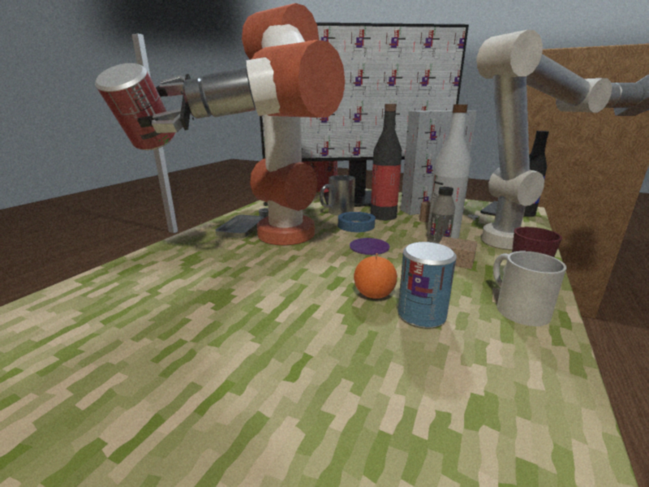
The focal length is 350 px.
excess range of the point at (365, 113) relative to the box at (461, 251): 376 millimeters
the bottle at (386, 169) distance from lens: 912 millimeters
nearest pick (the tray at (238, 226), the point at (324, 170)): the tray at (238, 226)
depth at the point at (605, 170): 1590 millimeters
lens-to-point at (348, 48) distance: 990 millimeters
